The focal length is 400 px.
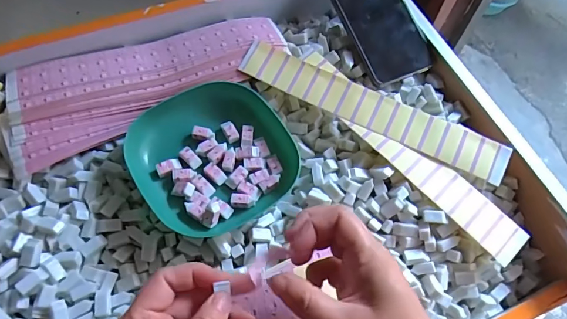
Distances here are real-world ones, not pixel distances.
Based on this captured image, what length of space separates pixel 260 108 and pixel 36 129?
0.662 feet

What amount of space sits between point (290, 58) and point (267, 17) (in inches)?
2.91

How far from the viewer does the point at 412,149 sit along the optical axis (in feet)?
1.24

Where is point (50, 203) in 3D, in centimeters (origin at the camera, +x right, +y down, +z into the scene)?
(-20.1, 3.8, 34.9)

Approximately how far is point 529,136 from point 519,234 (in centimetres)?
90.0

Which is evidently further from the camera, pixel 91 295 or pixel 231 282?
pixel 91 295

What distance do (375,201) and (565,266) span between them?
0.18m

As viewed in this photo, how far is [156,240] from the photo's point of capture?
13.55 inches

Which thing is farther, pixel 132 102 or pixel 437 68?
pixel 437 68

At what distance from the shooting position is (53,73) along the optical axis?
1.243 ft

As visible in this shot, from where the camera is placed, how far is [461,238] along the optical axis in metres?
0.36

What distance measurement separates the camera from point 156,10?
1.334ft

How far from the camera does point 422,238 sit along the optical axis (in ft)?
1.17

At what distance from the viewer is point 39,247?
0.32 m

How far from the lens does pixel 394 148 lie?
1.236 ft

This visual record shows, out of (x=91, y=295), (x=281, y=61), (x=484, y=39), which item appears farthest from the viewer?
(x=484, y=39)

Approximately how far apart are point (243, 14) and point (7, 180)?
0.28m

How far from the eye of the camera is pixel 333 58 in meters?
0.42

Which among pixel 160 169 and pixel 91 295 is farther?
pixel 160 169

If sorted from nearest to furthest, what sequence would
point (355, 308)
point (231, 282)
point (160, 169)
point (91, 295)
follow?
point (355, 308), point (231, 282), point (91, 295), point (160, 169)

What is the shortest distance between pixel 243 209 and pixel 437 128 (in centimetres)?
19.8

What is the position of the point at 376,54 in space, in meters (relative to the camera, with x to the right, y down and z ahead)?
(0.098, -0.111, 0.425)

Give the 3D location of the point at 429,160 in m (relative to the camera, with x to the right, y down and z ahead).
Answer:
(0.135, 0.001, 0.375)
